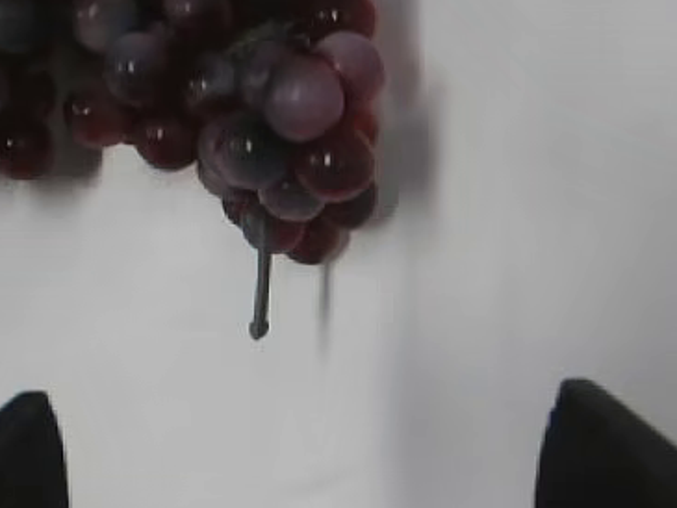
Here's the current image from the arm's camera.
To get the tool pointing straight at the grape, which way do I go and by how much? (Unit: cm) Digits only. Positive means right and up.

(-4.9, 3.2)

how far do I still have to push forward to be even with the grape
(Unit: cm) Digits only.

13.5

